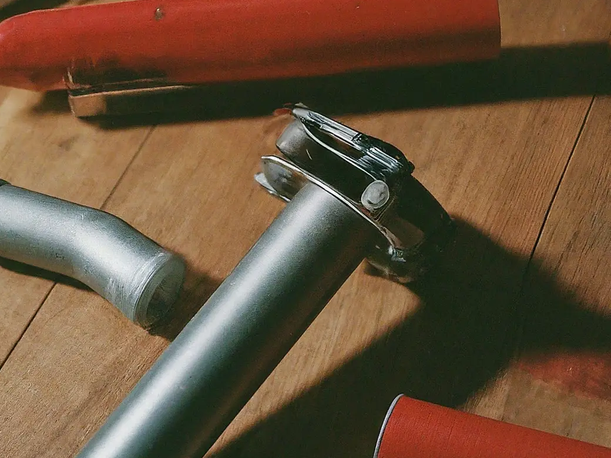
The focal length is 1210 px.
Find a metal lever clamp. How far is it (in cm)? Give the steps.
Position in the image: (363, 189)
Edges: (285, 130), (441, 251)
Size in pixels = sqrt((441 - 285)**2 + (251 - 130)**2) = 197 px
Physical size ~ 6.1 cm
Depth = focal length * physical size / size in pixels = 1210 * 6.1 / 197 = 37.5 cm
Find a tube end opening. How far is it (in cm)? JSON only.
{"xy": [382, 436], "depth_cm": 35.2}
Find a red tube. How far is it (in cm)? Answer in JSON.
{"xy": [238, 33], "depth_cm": 40.5}
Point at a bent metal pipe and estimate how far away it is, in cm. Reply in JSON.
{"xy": [73, 246], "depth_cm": 38.8}
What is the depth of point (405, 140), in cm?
41.5
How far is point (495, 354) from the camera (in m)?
0.38
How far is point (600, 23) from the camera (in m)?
0.43
